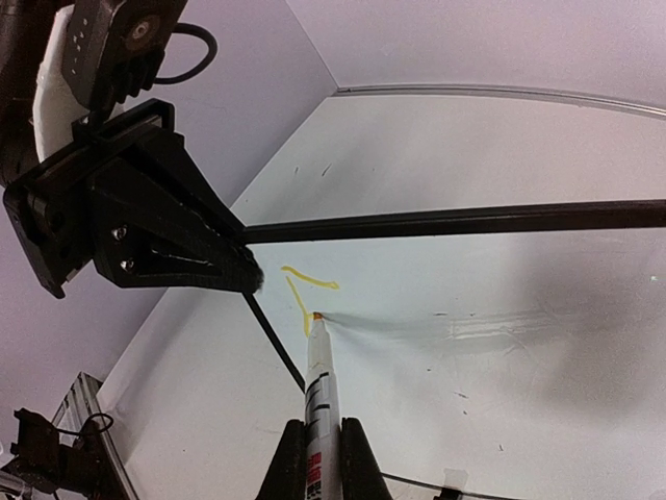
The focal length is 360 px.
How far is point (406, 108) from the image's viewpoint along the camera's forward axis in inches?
20.49

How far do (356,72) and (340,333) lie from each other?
0.632m

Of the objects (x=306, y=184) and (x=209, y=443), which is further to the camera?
(x=306, y=184)

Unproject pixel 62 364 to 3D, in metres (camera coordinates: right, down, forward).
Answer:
(-0.442, 0.190, 0.471)

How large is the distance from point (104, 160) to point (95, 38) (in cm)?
5.6

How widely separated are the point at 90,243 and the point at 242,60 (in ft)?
1.759

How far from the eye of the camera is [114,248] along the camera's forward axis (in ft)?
0.459

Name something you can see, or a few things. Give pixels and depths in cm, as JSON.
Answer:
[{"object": "white marker", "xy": [318, 379], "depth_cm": 10.2}, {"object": "short yellow stroke", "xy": [309, 280], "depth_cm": 13.4}]

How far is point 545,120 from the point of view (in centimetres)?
36.6

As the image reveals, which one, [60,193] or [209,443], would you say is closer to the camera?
[60,193]

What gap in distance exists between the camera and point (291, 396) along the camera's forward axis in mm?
330

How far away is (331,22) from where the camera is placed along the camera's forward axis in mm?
564

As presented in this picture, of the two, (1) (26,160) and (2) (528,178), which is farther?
(2) (528,178)

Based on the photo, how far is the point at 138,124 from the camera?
0.500ft

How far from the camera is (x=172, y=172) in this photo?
0.139 m

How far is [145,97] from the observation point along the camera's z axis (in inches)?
18.44

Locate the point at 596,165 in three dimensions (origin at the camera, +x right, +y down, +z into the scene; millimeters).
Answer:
(288, -91, 298)
